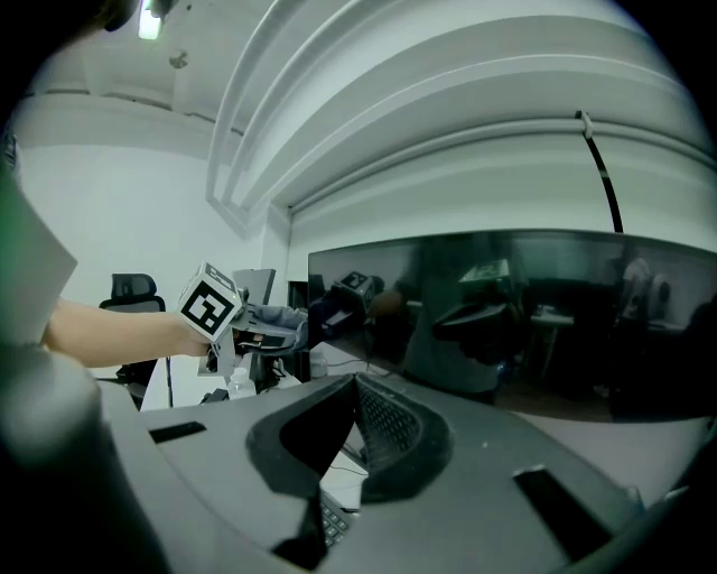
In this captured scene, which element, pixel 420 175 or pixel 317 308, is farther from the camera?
pixel 420 175

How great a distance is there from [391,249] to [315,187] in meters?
1.053

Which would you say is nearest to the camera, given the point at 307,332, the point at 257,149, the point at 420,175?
the point at 307,332

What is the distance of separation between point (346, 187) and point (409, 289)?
91.7cm

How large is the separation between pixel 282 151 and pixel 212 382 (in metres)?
1.287

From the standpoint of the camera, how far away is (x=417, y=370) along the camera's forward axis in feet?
0.497

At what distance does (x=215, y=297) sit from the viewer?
167 millimetres

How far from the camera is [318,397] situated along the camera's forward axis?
77mm

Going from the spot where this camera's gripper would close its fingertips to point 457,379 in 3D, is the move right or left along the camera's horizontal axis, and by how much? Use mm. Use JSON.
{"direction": "right", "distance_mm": 93}

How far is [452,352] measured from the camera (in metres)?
0.131

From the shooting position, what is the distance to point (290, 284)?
4.287ft

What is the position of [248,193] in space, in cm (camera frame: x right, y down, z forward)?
(-105.4, -90.8, 132.3)

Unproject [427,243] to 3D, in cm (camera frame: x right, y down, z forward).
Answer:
(6.2, -4.1, 14.5)

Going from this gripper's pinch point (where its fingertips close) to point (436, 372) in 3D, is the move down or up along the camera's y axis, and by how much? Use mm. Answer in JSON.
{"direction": "down", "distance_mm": 24}

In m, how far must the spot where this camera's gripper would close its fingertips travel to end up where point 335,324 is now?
0.129

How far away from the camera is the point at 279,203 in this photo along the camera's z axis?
1.186 m

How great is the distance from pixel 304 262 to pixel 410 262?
1.066 meters

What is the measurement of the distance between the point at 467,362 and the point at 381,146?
0.839 m

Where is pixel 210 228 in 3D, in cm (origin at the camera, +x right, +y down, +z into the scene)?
(-159.6, -65.0, 141.8)

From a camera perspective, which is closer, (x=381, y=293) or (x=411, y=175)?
(x=381, y=293)

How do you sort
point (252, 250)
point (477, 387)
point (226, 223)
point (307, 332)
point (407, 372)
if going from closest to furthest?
point (477, 387)
point (407, 372)
point (307, 332)
point (252, 250)
point (226, 223)

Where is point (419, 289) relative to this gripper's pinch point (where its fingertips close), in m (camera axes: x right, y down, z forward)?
(0.063, -0.052, 0.045)

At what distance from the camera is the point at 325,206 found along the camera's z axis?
992 mm

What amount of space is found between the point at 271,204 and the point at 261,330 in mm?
1315

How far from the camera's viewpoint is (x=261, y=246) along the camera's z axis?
45.96 inches

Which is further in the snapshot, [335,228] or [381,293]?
[335,228]

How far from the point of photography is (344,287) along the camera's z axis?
21.8cm
